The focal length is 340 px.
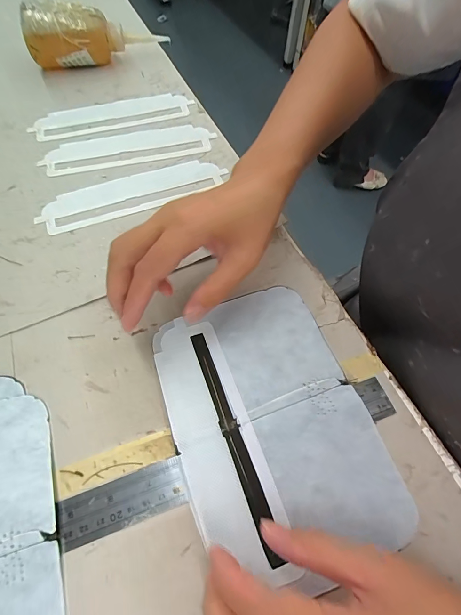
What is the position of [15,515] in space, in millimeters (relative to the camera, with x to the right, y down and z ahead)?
(-132, 128, 212)

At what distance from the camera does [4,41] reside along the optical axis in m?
0.585

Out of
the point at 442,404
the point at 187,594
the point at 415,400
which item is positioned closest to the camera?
the point at 187,594

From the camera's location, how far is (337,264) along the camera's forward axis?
1.505 metres

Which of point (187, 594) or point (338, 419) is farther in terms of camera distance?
point (338, 419)

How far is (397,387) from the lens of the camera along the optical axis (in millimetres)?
259

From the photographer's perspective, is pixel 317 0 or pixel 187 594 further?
pixel 317 0

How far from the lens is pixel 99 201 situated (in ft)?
1.126

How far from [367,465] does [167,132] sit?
1.256 ft

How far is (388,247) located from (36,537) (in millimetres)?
305

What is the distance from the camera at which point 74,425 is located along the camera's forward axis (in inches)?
9.71

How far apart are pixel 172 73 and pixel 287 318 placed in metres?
0.368

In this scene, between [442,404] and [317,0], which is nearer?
[442,404]

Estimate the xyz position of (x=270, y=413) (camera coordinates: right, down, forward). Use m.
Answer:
(0.029, 0.077, 0.249)

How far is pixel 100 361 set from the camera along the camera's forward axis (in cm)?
26.9

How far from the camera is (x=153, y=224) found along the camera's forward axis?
0.226m

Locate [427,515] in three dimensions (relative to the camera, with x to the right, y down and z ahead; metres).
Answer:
(0.125, 0.133, 0.220)

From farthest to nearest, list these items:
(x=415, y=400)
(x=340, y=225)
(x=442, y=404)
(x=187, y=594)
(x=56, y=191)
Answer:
(x=340, y=225)
(x=56, y=191)
(x=415, y=400)
(x=442, y=404)
(x=187, y=594)

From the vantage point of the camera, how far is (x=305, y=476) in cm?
23.1

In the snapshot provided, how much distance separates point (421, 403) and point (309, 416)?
0.084m

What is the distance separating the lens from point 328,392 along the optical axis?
0.837ft

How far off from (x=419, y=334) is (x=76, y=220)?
0.313 m

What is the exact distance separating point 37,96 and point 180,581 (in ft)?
1.668
